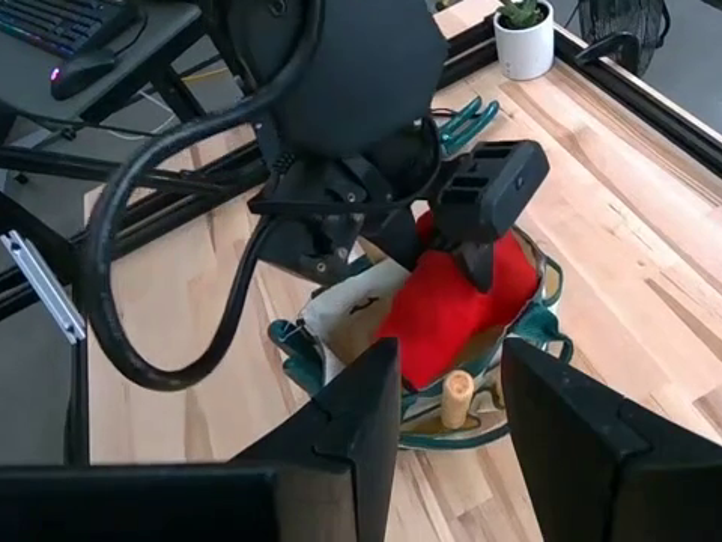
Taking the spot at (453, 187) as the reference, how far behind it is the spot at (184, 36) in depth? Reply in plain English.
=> Looks like 0.751 meters.
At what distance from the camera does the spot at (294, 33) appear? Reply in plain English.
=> 0.151 meters.
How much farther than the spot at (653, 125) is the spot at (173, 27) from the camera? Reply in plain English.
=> The gap is 0.434 meters.
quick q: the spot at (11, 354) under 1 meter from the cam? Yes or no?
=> No
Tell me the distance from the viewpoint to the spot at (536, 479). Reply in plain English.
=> Depth: 0.083 meters.
